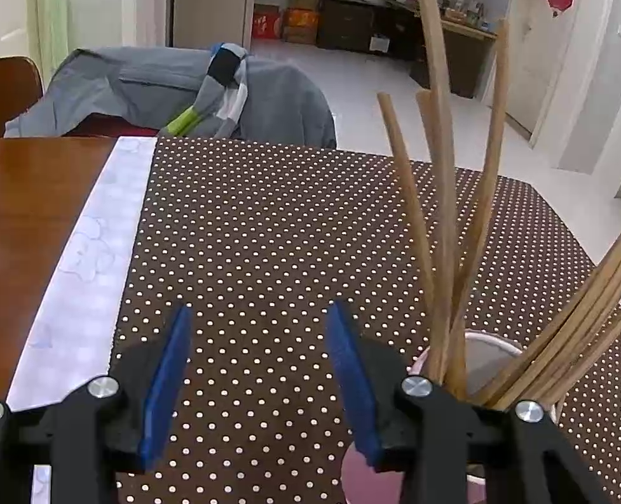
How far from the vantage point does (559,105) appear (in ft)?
8.005

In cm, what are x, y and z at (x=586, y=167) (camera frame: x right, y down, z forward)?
(234.9, -62.0, 261.8)

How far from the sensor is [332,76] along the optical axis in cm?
317.8

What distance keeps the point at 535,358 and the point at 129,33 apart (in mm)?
2125

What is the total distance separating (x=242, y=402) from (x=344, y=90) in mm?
3026

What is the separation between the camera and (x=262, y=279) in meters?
0.324

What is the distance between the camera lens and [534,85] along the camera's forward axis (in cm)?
285.9

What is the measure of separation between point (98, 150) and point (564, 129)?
3.091m

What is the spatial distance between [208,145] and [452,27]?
3.439 meters

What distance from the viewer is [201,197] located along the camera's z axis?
1.276 feet

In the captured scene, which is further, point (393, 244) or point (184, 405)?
point (393, 244)

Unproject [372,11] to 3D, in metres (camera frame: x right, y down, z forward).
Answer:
(0.778, -2.648, 3.750)

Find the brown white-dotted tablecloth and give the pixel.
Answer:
(285,247)

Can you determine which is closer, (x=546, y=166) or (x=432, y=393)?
(x=432, y=393)

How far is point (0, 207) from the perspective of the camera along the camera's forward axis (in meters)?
0.316

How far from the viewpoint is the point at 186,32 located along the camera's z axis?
294.7 centimetres

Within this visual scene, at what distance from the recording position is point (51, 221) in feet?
1.047

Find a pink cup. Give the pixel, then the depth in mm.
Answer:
(374, 494), 177 mm

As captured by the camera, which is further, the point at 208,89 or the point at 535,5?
the point at 535,5

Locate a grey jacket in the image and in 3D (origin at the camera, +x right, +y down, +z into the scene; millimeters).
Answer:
[177, 94], at (-200, -240, 537)
